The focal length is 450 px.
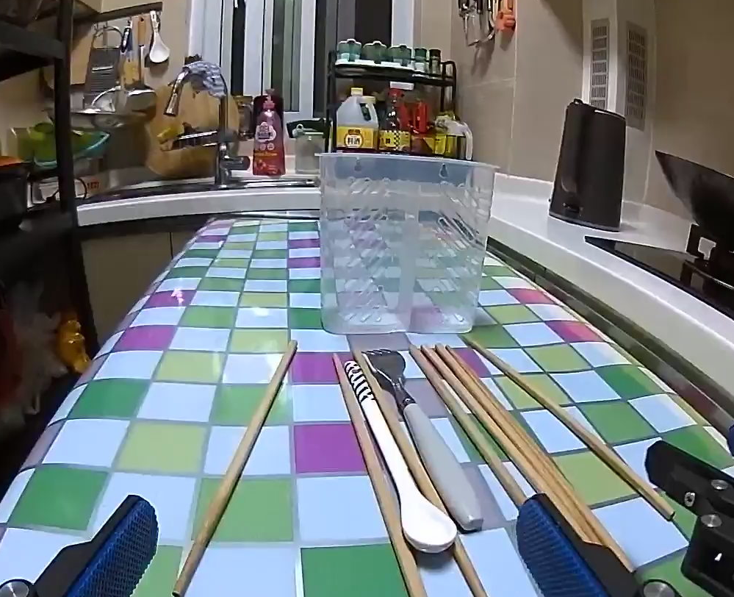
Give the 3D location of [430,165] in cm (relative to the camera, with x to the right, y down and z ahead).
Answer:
(5.2, -11.1, 35.9)

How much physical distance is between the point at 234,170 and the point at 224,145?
0.09 metres

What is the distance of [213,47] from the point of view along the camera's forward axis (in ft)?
4.54

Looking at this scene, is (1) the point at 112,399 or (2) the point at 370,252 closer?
(1) the point at 112,399

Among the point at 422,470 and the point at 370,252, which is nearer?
the point at 422,470

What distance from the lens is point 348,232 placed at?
37.5 centimetres

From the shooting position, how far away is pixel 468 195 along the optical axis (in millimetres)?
378

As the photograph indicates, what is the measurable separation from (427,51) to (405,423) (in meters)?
1.40

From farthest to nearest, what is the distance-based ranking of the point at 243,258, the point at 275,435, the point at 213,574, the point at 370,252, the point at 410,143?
the point at 410,143 → the point at 243,258 → the point at 370,252 → the point at 275,435 → the point at 213,574

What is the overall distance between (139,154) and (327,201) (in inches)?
49.37

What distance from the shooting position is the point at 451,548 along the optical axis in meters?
0.18

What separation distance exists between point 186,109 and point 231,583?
4.120 ft

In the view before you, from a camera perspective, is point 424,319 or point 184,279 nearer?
point 424,319

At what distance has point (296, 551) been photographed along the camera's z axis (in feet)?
0.57

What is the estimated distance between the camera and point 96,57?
46.09 inches

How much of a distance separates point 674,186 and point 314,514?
68.1 cm

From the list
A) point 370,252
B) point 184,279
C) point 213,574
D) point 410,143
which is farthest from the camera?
point 410,143

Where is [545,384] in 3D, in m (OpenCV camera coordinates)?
(0.140, 0.063, 0.328)

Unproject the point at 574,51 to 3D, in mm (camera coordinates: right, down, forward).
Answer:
(574, -705, 1028)

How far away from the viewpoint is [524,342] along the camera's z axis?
0.40m

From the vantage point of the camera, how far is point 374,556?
0.574 ft

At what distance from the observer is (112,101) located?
1.20m

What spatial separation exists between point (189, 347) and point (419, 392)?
0.19 m
